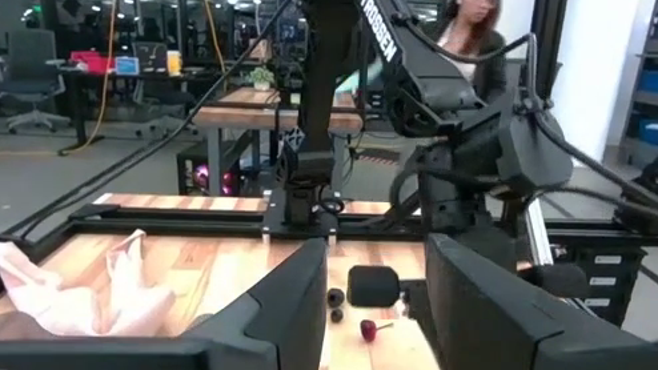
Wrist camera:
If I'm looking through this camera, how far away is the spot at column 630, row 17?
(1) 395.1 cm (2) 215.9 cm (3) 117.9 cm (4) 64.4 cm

1

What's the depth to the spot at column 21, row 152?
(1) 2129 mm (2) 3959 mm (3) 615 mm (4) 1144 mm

2

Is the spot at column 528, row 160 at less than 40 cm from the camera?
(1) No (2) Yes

2

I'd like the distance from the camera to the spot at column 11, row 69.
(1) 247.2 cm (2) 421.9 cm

2

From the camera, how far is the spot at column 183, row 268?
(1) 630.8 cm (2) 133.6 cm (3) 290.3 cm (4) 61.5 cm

4

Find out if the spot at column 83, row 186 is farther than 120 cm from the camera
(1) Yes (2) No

1

